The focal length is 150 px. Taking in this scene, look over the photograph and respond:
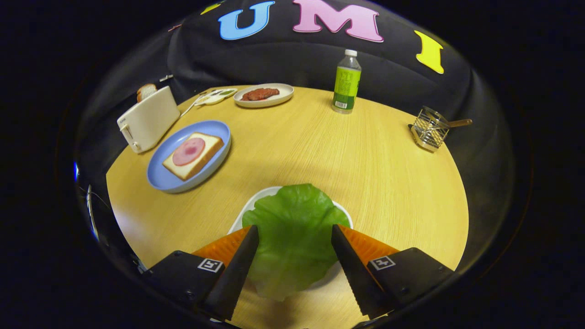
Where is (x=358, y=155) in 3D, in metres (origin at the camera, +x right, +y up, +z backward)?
(0.116, 0.032, -0.264)

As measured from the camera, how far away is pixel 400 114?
40.7 cm

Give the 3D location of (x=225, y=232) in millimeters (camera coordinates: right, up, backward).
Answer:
(-96, -96, -169)

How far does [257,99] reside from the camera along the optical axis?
1.333 feet

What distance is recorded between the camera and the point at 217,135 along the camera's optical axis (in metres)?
0.284

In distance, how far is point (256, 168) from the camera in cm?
24.1

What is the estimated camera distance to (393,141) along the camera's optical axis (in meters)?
0.298

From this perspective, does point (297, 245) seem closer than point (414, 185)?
Yes

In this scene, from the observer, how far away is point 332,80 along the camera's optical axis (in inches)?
20.05

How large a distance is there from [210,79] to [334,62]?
2.437ft

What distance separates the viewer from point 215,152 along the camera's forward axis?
253 mm

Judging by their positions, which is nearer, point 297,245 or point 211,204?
point 297,245

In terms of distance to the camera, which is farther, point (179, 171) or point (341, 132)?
point (341, 132)

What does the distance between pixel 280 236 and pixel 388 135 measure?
0.351 meters

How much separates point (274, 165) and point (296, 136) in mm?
91

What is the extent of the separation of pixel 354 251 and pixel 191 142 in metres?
0.330

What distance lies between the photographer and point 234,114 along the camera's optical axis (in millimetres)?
369
